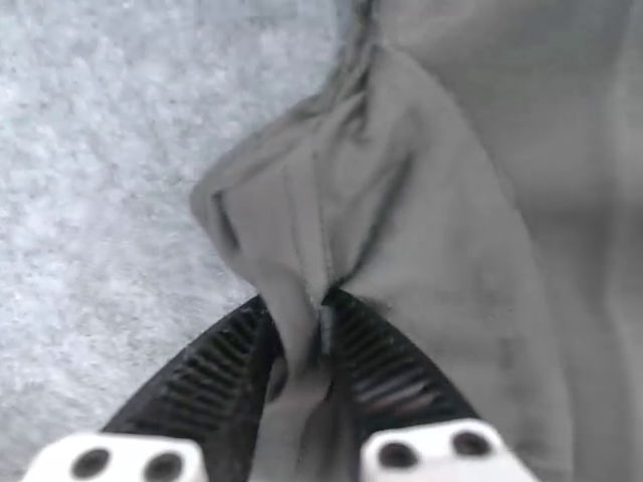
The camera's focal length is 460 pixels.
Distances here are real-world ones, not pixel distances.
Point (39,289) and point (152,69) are 0.071 m apart.
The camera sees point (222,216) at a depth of 0.109 m.
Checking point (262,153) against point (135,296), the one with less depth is point (262,153).
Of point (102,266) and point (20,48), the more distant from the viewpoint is point (102,266).
